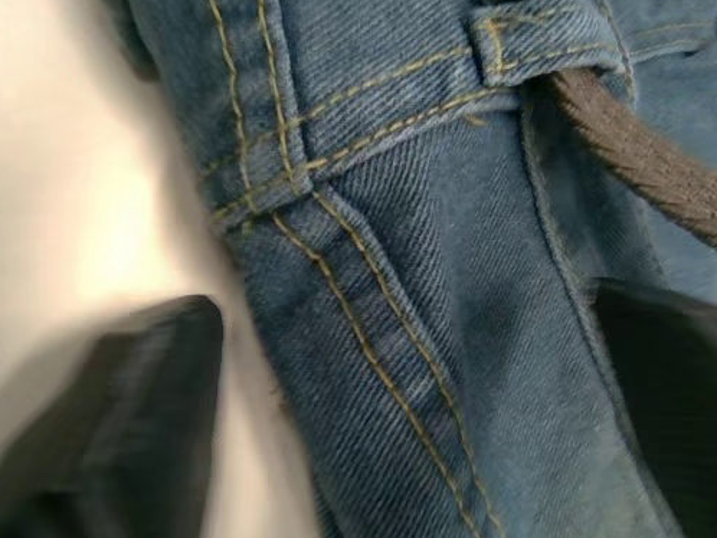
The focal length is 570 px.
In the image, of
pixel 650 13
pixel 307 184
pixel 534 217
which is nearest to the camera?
pixel 307 184

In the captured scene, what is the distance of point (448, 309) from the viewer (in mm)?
93

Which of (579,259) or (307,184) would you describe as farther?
(579,259)

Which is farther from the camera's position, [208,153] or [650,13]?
[650,13]

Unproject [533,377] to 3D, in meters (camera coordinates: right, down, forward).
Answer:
(0.033, 0.021, 0.108)

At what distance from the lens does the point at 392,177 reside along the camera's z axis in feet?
0.30

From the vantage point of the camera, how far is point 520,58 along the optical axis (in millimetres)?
99

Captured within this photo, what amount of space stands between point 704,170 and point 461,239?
0.05 meters

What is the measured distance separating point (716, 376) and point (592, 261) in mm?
59

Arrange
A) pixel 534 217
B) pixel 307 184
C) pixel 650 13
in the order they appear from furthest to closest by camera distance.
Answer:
pixel 650 13
pixel 534 217
pixel 307 184

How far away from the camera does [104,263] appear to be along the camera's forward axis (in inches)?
3.43

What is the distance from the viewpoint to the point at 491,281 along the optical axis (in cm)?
10.7

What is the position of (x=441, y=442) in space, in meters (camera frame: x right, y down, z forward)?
(0.013, 0.027, 0.089)

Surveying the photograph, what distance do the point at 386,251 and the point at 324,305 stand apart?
0.52 inches

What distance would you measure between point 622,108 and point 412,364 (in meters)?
0.06

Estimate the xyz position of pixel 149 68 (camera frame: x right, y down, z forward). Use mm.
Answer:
(-37, -35, 99)

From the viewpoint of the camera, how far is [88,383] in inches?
2.72

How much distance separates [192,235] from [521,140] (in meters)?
0.07

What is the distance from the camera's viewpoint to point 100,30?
0.10 m

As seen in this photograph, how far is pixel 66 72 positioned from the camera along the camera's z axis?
0.09 meters

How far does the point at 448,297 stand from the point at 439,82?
0.04m

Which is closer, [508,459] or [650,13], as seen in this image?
[508,459]

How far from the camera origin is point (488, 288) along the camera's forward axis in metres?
0.11
